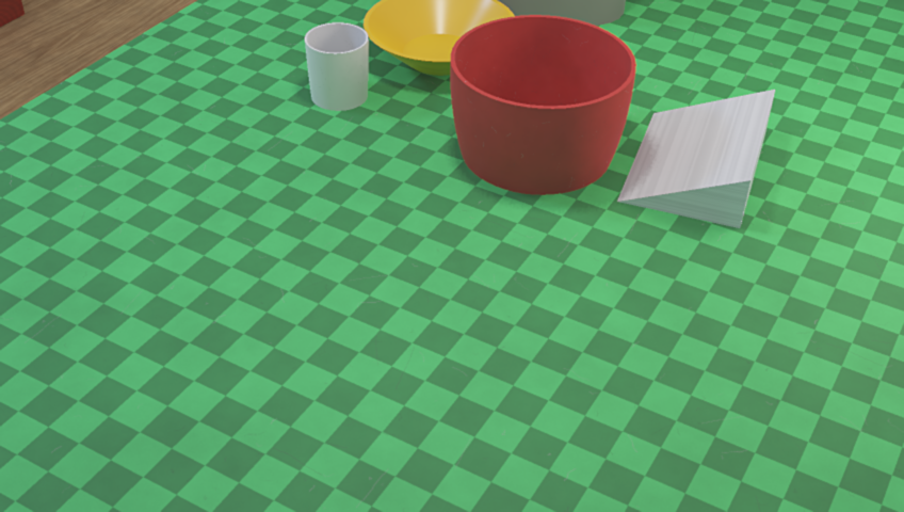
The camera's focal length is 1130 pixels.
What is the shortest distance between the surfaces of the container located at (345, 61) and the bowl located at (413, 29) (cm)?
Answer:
1.6
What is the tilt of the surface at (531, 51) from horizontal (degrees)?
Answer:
86
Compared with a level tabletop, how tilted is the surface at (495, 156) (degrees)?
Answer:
82
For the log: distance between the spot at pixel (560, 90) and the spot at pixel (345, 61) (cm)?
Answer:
20.4
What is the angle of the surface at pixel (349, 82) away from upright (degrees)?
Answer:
2
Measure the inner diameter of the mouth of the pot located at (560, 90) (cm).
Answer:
15.3
